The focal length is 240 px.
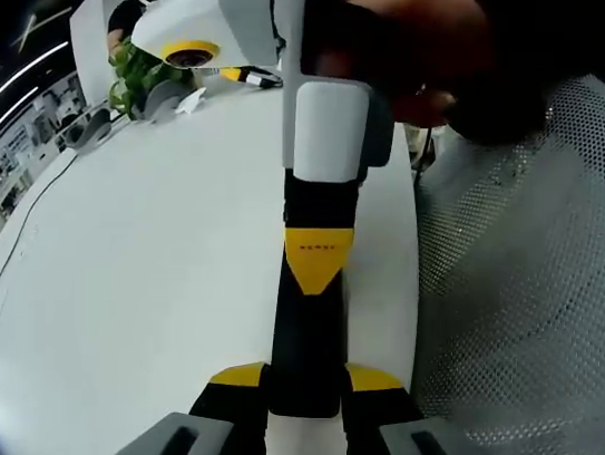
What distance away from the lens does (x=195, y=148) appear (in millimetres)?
277

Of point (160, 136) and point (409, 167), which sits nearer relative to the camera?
point (409, 167)

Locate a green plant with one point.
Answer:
(130,67)

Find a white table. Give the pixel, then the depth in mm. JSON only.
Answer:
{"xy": [139, 296], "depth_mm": 140}

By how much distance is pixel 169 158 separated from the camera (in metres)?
0.267

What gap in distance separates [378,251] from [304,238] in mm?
93

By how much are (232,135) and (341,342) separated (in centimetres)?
28.4

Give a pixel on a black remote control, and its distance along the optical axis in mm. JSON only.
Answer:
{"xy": [301, 340], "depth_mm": 115}

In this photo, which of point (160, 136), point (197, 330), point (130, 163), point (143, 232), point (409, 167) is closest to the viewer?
point (197, 330)

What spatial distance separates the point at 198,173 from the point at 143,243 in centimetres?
10.0

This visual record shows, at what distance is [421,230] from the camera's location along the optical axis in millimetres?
179

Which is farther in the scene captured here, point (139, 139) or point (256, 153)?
point (139, 139)

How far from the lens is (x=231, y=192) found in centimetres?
21.0

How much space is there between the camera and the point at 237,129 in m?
0.304

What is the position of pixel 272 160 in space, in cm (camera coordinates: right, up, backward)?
(-3.2, 7.2, -24.3)

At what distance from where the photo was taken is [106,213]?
206 mm

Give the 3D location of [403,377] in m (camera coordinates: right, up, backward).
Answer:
(0.057, -0.083, -0.103)

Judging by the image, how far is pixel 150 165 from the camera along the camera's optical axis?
263mm

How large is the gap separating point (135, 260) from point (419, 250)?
234 mm

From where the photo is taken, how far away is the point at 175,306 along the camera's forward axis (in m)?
0.136
